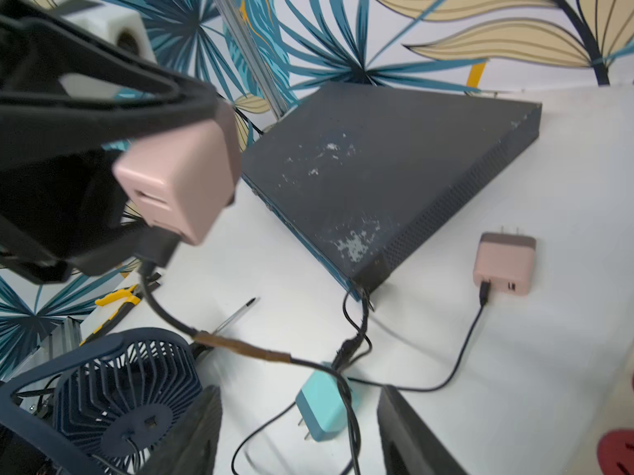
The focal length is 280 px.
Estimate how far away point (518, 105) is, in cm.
31.7
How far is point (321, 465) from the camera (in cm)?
23.5
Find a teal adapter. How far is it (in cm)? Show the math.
Location: (319, 401)
Endpoints: (300, 413), (341, 398)
Span in the image = √((341 − 300)² + (413 − 398)²) = 44 px
Physical span ≈ 3.9 cm
Depth = focal length × physical span ÷ span in the image = 280 × 3.9 ÷ 44 = 24.8 cm
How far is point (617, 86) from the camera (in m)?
0.328
